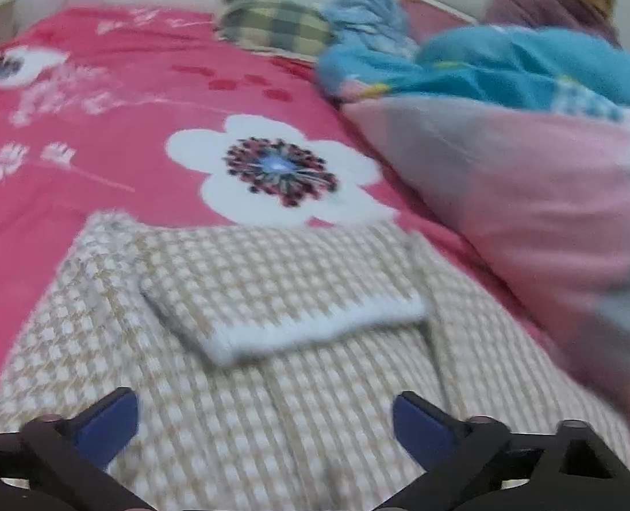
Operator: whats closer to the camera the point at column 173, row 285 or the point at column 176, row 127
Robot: The point at column 173, row 285
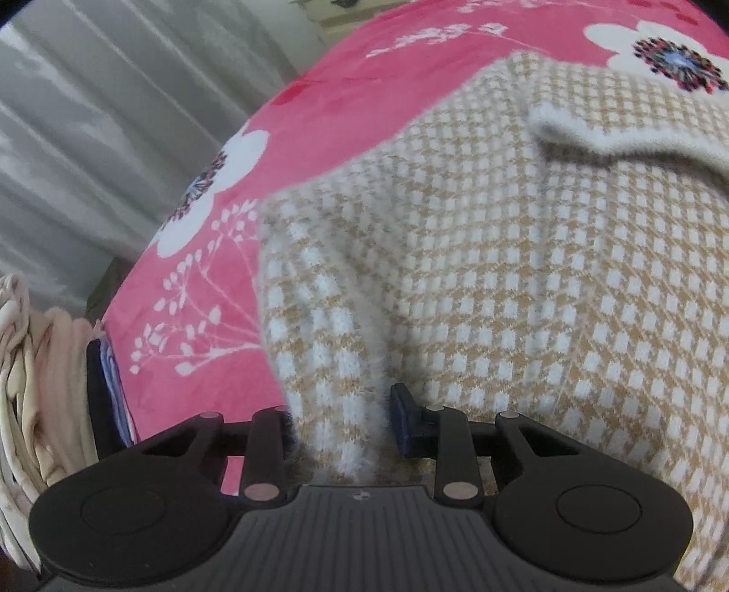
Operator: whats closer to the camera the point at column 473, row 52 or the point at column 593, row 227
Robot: The point at column 593, row 227
